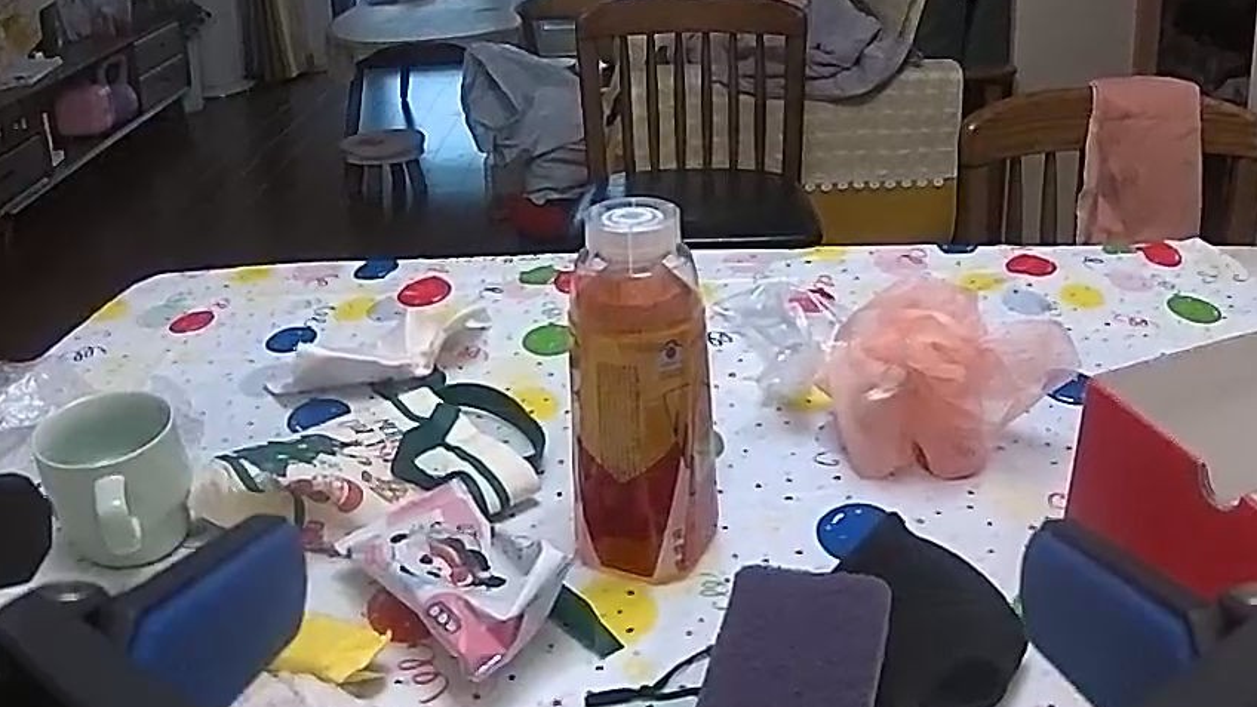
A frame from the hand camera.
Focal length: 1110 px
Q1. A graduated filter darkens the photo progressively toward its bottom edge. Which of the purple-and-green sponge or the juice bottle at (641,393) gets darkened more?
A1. The purple-and-green sponge.

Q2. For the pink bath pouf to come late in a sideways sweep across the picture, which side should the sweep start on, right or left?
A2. Left.

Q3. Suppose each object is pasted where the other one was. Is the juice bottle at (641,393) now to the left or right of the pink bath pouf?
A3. Right.

